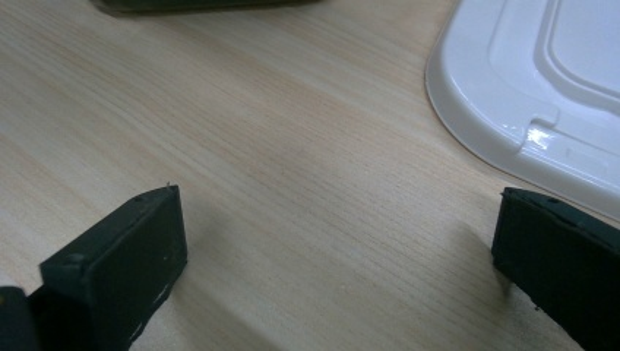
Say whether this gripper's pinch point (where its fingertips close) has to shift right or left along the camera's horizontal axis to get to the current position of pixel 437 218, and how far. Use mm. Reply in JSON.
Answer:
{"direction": "right", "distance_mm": 33}

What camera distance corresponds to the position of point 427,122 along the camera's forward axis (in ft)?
0.394

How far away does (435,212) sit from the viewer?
0.340 feet

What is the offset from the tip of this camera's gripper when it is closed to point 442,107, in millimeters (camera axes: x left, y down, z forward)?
(-40, -34, 4)

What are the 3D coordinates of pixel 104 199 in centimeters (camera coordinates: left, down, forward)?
(6.8, 0.8, 10.5)

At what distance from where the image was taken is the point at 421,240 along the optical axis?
10.0cm

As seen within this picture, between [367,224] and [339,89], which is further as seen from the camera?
[339,89]

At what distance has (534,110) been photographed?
4.14 inches

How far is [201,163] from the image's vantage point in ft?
0.366

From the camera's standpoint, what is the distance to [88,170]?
0.110 metres

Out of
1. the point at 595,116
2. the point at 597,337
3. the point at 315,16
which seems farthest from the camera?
the point at 315,16

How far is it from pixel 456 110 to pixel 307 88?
5.6cm

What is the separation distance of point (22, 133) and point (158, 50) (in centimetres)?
6.0

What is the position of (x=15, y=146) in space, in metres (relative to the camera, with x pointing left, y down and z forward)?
(0.106, -0.011, 0.114)

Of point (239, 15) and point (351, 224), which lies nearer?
point (351, 224)

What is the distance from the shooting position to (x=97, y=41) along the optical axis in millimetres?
139

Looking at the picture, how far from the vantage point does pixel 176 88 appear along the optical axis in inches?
5.00

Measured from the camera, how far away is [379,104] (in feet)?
0.406

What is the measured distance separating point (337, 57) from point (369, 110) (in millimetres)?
30

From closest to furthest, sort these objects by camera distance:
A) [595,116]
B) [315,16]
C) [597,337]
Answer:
1. [597,337]
2. [595,116]
3. [315,16]

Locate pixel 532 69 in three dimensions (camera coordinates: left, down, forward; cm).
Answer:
(-8.6, -4.1, 12.0)

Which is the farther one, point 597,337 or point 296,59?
point 296,59

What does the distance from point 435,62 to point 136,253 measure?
119 mm

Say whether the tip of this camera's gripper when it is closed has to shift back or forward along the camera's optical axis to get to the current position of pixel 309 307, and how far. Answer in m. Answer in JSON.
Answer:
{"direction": "back", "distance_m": 0.022}

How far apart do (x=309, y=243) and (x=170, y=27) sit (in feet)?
0.385

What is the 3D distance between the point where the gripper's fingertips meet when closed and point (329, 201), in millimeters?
7
